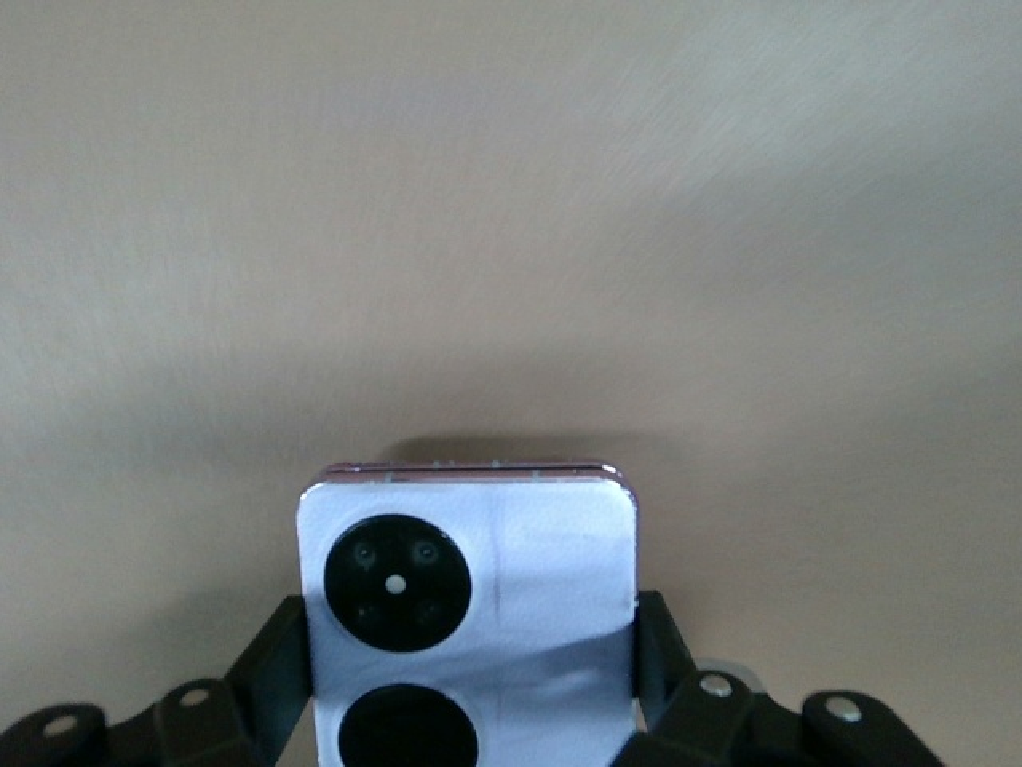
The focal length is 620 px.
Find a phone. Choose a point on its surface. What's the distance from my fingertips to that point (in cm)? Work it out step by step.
Where the fingertips would meet: at (474, 611), depth ~ 16.4 cm
Phone: at (470, 590), depth ~ 12.8 cm
Ahead = object depth - fingertip depth = 12.8 - 16.4 = -3.6 cm
Right of the fingertips ~ 0.2 cm
Down from the fingertips ~ -1.7 cm
Total distance = sqrt(ahead**2 + right**2 + down**2) = sqrt((-3.6)**2 + 0.2**2 + (-1.7)**2) = 4.0 cm
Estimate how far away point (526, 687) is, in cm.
13.2
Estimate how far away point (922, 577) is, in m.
0.157
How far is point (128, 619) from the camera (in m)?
0.164
